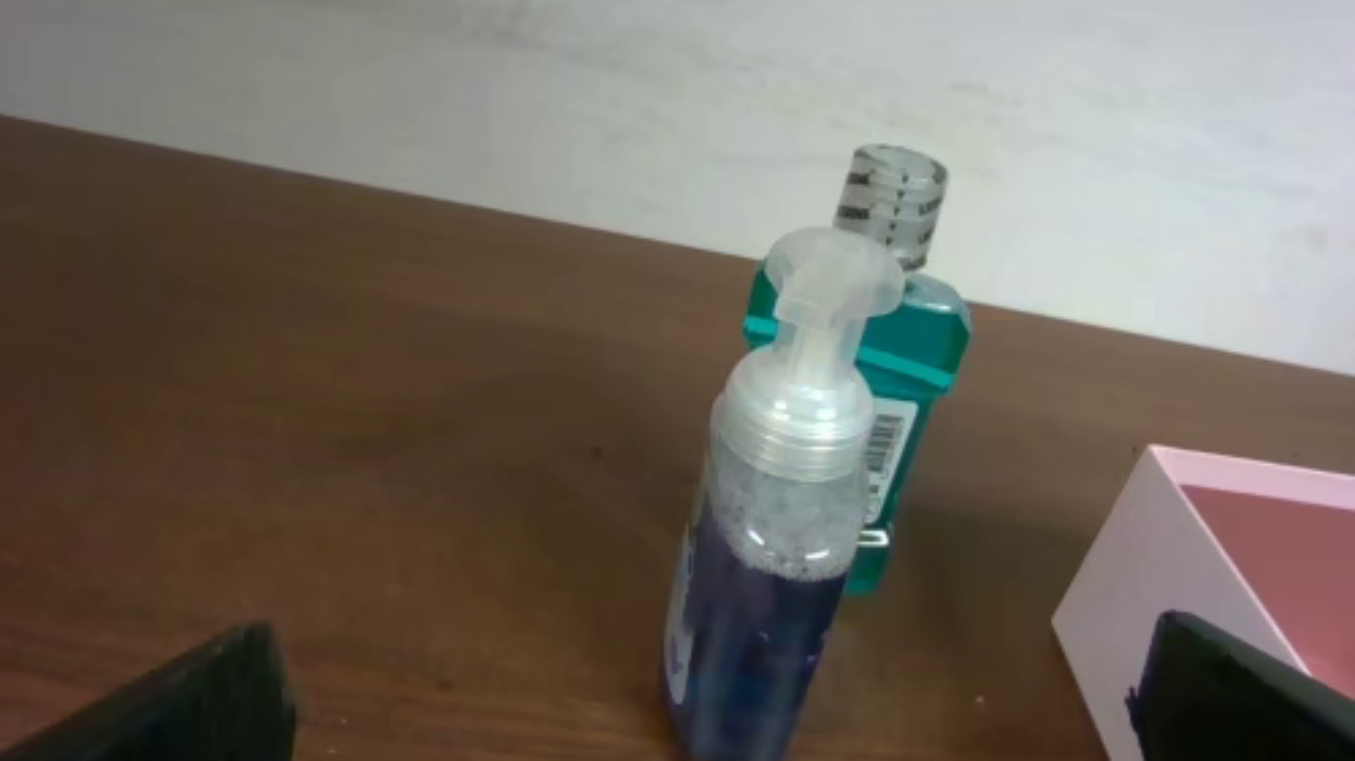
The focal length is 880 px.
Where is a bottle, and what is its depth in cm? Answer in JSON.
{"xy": [770, 537], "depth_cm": 23.0}
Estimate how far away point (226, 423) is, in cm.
37.3
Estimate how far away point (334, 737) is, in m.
0.26
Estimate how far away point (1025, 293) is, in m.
0.64
